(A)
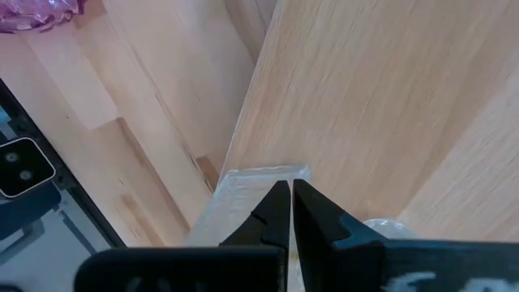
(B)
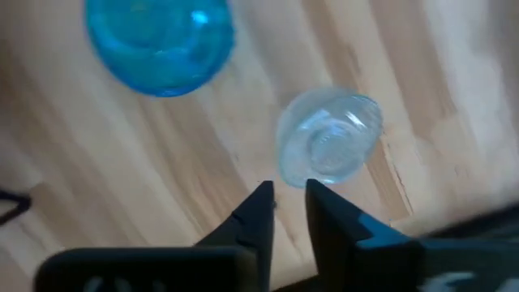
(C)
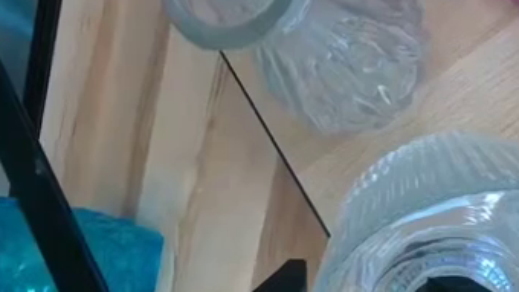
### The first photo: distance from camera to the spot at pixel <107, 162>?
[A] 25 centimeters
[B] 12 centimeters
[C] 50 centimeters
A

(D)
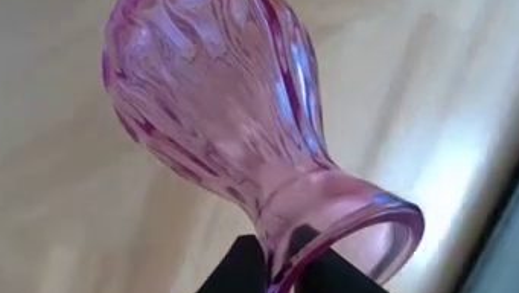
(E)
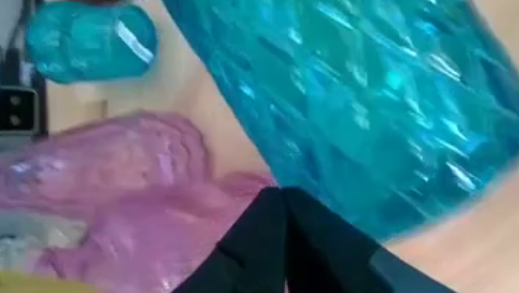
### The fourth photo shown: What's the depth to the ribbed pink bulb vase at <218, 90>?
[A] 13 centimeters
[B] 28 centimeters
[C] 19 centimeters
A

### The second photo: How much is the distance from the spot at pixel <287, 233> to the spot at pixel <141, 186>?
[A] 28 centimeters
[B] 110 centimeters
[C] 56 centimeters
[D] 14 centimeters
D

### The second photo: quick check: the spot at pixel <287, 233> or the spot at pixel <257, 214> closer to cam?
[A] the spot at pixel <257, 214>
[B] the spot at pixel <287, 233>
A

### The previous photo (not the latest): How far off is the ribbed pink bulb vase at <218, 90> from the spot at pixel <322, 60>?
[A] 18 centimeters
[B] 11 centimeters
A

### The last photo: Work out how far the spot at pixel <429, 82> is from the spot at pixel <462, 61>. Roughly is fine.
1 centimeter.

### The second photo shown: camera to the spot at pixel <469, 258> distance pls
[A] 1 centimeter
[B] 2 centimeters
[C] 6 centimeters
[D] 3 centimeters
D

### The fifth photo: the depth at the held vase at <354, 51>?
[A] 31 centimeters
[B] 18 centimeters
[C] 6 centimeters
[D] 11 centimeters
D

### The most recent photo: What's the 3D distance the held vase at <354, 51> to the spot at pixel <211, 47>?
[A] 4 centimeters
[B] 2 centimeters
A

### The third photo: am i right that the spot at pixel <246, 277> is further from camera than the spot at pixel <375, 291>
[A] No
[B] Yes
B

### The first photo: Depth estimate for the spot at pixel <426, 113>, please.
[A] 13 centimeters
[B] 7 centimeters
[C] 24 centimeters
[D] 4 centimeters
A

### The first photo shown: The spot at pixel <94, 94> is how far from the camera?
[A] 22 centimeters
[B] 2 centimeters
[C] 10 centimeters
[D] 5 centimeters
A

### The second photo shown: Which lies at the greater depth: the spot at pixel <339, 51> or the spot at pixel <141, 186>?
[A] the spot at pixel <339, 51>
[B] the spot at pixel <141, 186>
B

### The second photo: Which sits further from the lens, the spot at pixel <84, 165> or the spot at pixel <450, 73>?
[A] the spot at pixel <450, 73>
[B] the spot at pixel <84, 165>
B

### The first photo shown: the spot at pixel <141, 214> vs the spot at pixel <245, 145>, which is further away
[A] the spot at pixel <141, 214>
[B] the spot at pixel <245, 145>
A

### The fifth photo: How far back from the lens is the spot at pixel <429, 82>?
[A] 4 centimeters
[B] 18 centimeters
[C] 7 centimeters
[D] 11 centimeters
D

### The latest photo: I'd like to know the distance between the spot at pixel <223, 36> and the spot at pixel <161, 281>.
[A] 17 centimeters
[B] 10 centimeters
B

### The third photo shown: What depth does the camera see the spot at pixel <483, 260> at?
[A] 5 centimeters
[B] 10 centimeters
B

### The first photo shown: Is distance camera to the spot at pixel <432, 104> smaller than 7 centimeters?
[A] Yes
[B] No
B

